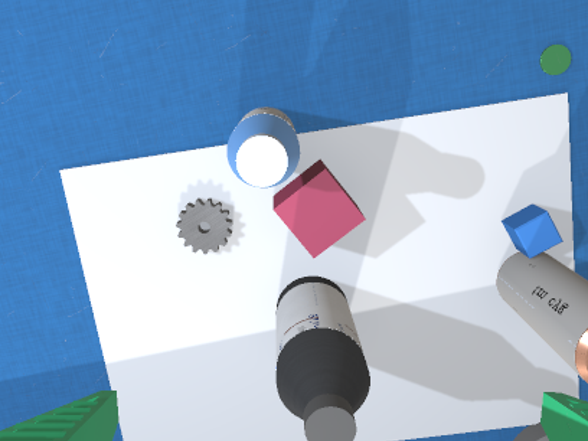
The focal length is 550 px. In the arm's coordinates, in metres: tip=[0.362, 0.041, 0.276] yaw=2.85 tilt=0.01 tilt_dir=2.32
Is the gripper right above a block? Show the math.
Block: at (317, 209)
Where the gripper would land: (290, 168)
Gap right in the picture: about 0.018 m
Gap up in the picture: about -0.023 m
Picture right, in the arm's axes = (cos(yaw), sin(yaw)) = (cos(2.85), sin(2.85)) = (-0.958, 0.287)
Picture up, in the arm's axes = (-sin(yaw), cos(yaw)) = (-0.287, -0.958)
Move = gap right * picture right + gap up * picture up = 0.018 * (-0.958, 0.287) + (-0.023) * (-0.287, -0.958) = (-0.011, 0.027) m
Goal = tip + move = (0.362, 0.041) + (-0.011, 0.027) = (0.351, 0.068) m
Distance to move = sqrt((-0.011)^2 + 0.027^2) = 0.029 m
Lined up (within 0.02 m)? 0.029 >= 0.02, so no
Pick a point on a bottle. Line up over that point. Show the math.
Bottle: at (264, 150)
Where the gripper would land: (290, 168)
Gap right in the picture: about -0.018 m
Gap up in the picture: about 0.033 m
Picture right, in the arm's axes = (cos(yaw), sin(yaw)) = (cos(2.85), sin(2.85)) = (-0.958, 0.287)
Picture up, in the arm's axes = (-sin(yaw), cos(yaw)) = (-0.287, -0.958)
Move = gap right * picture right + gap up * picture up = -0.018 * (-0.958, 0.287) + 0.033 * (-0.287, -0.958) = (0.008, -0.037) m
Goal = tip + move = (0.362, 0.041) + (0.008, -0.037) = (0.370, 0.004) m
Distance to move = sqrt(0.008^2 + (-0.037)^2) = 0.038 m
Lined up already (within 0.02 m)? 0.038 >= 0.02, so no
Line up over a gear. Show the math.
Gear: at (199, 234)
Where the gripper would land: (290, 168)
Gap right in the picture: about -0.076 m
Gap up in the picture: about -0.053 m
Picture right, in the arm's axes = (cos(yaw), sin(yaw)) = (cos(2.85), sin(2.85)) = (-0.958, 0.287)
Picture up, in the arm's axes = (-sin(yaw), cos(yaw)) = (-0.287, -0.958)
Move = gap right * picture right + gap up * picture up = -0.076 * (-0.958, 0.287) + (-0.053) * (-0.287, -0.958) = (0.088, 0.029) m
Goal = tip + move = (0.362, 0.041) + (0.088, 0.029) = (0.450, 0.070) m
Distance to move = sqrt(0.088^2 + 0.029^2) = 0.093 m
Lined up already (within 0.02 m)? 0.093 >= 0.02, so no
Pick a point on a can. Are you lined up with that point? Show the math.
Can: at (581, 322)
Where the gripper would land: (290, 168)
Gap right in the picture: about 0.180 m
Gap up in the picture: about -0.080 m
Picture right, in the arm's axes = (cos(yaw), sin(yaw)) = (cos(2.85), sin(2.85)) = (-0.958, 0.287)
Picture up, in the arm's axes = (-sin(yaw), cos(yaw)) = (-0.287, -0.958)
Move = gap right * picture right + gap up * picture up = 0.180 * (-0.958, 0.287) + (-0.080) * (-0.287, -0.958) = (-0.149, 0.128) m
Goal = tip + move = (0.362, 0.041) + (-0.149, 0.128) = (0.213, 0.169) m
Distance to move = sqrt((-0.149)^2 + 0.128^2) = 0.196 m
Lined up (within 0.02 m)? 0.196 >= 0.02, so no
